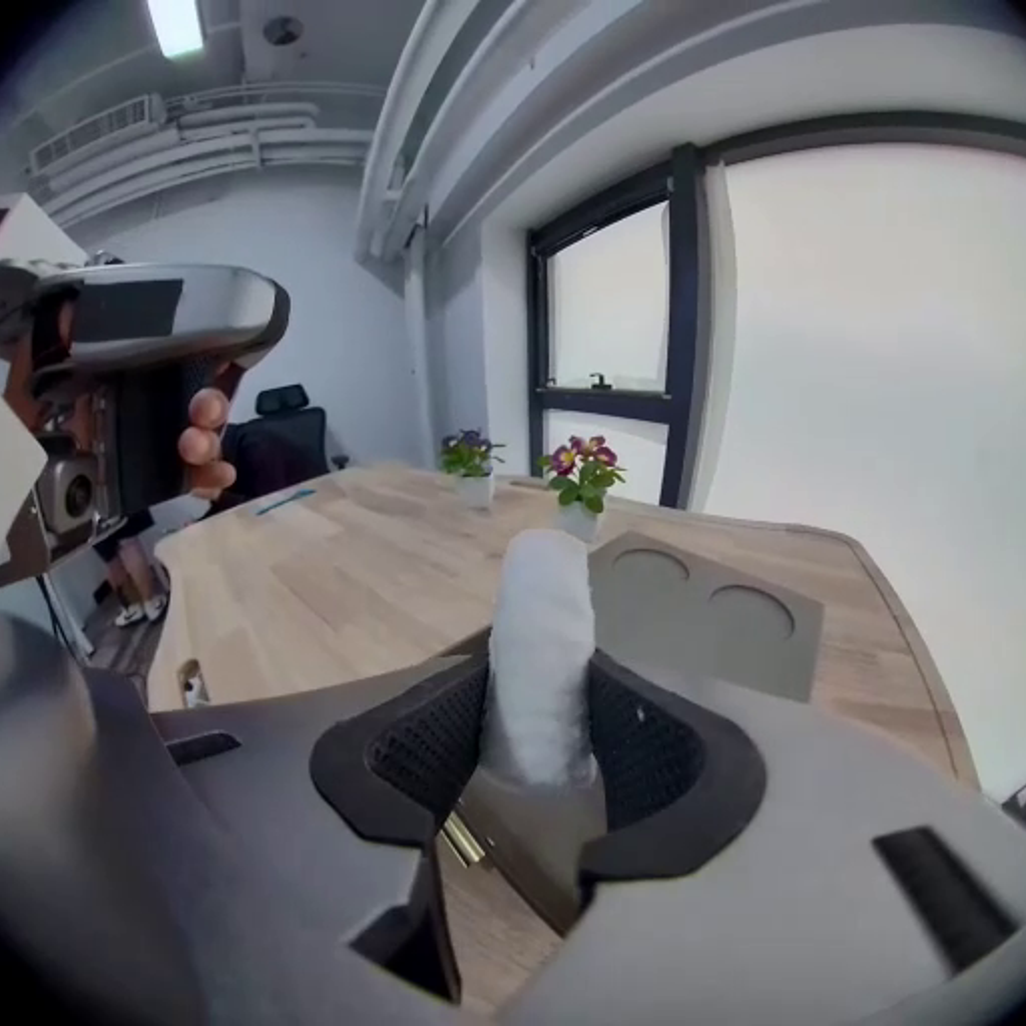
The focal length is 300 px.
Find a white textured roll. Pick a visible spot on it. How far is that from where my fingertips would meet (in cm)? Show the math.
Where the fingertips would meet: at (517, 651), depth: about 10.7 cm
White textured roll: at (536, 742), depth: about 8.2 cm
Forward = object depth - fingertip depth = 8.2 - 10.7 = -2.5 cm
Right of the fingertips: about 0.7 cm
Down from the fingertips: about 2.1 cm
Total distance = sqrt(forward^2 + right^2 + down^2) = sqrt((-2.5)^2 + 0.7^2 + 2.1^2) = 3.3 cm
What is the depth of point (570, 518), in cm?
42.4
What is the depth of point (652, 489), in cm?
115.0
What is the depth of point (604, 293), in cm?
107.9
